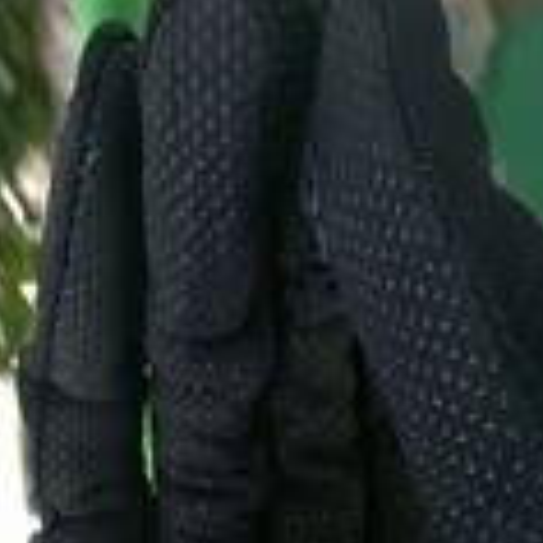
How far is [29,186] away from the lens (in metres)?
2.547

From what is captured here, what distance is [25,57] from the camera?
243.6 cm

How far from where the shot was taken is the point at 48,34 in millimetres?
2506

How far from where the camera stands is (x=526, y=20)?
0.676 metres

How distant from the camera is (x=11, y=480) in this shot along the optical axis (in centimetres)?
306.9

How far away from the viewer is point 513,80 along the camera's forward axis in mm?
679
